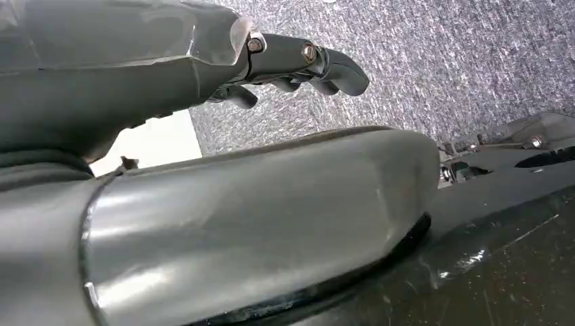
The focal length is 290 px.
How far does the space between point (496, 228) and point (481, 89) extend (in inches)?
25.56

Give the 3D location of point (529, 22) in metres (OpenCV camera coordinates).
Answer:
(0.453, -0.272, 0.548)

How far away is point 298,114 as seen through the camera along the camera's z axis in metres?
1.02

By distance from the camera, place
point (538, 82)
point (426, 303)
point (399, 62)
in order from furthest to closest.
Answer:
point (399, 62) > point (538, 82) > point (426, 303)

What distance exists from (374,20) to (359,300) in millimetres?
835

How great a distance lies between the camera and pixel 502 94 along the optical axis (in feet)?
1.95

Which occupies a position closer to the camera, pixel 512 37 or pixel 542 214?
pixel 542 214

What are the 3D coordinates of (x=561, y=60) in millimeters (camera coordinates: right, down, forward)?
(496, -192, 531)

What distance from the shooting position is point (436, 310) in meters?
0.08

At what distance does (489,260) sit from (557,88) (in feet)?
2.14

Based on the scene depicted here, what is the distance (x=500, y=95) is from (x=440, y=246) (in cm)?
66.3

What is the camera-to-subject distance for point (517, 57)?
22.33 inches

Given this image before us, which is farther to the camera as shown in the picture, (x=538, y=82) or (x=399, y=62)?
(x=399, y=62)

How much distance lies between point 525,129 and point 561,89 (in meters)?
0.09

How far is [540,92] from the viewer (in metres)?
0.55

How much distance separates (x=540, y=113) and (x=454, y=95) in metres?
0.16

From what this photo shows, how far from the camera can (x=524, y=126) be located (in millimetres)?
564

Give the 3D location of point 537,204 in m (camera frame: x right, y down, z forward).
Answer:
(0.087, 0.014, 0.101)

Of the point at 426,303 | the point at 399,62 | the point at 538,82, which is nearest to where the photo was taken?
the point at 426,303

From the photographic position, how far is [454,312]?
8.1 centimetres

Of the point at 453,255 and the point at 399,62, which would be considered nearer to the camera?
the point at 453,255

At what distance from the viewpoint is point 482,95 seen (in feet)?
2.03

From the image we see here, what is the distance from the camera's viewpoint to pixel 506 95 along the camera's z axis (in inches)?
23.21
